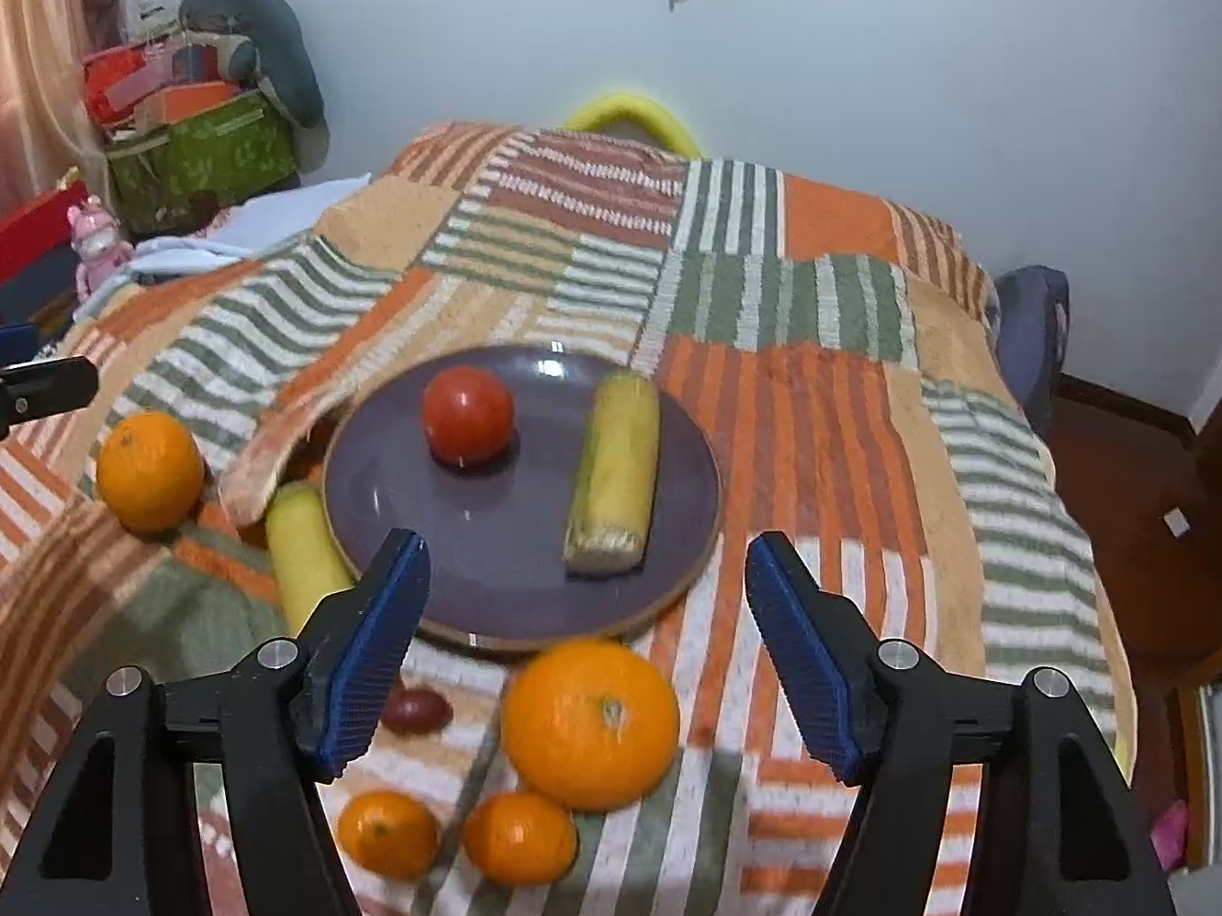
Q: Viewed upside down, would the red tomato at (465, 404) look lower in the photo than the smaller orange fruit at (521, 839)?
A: Yes.
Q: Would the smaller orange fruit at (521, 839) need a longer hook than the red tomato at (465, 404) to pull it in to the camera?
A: No.
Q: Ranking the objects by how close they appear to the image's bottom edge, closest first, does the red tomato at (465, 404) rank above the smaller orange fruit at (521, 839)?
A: No.
